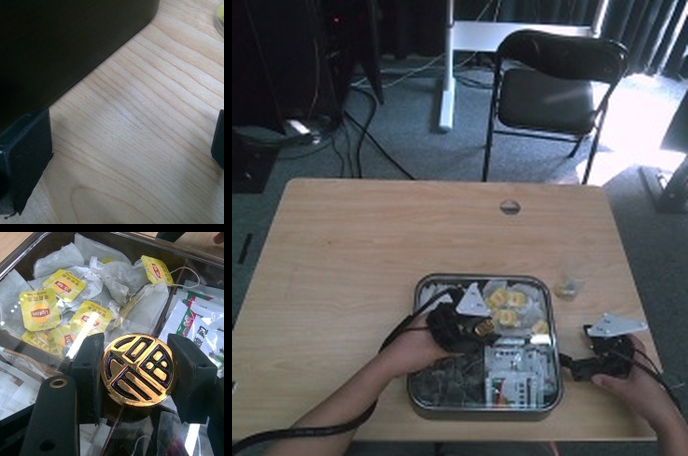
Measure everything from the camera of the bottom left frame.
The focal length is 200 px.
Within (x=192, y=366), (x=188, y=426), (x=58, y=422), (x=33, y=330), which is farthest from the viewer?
(x=33, y=330)

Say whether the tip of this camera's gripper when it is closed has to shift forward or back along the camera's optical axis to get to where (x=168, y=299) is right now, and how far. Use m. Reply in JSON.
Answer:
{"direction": "forward", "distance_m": 0.030}

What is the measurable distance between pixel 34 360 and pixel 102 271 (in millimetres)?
99

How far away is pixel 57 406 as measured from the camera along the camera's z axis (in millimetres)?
61

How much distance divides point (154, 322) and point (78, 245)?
0.114 m

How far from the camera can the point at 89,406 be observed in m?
0.080

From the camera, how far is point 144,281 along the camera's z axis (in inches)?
6.61

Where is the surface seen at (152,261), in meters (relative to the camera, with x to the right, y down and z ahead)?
(0.034, -0.069, 0.168)

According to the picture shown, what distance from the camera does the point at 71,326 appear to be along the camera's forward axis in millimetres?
157

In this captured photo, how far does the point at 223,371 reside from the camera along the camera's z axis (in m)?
0.133

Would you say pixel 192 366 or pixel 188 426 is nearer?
pixel 192 366

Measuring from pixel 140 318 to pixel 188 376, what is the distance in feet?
0.242

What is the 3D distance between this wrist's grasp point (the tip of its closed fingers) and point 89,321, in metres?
0.064

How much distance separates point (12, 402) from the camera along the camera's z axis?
0.417 ft

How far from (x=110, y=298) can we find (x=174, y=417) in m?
0.113

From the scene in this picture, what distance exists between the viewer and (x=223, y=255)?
25.1 cm

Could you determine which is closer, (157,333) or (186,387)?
(186,387)

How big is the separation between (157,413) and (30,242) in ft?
0.538

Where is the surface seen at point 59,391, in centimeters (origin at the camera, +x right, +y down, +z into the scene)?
(-1.8, 1.6, 6.8)

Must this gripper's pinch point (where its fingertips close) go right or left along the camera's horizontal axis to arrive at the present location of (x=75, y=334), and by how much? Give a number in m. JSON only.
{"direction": "left", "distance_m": 0.040}

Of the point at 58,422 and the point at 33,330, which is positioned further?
the point at 33,330

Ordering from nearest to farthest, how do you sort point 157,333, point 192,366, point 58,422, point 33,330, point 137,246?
point 58,422
point 192,366
point 157,333
point 33,330
point 137,246

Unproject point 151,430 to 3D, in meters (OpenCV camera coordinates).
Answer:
(0.023, 0.050, 0.117)

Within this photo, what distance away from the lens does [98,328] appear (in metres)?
0.163

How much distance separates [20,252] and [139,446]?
0.547ft

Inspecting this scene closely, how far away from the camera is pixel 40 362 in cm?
12.9

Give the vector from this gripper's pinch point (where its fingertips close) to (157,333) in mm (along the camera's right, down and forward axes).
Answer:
(18, -15, 23)
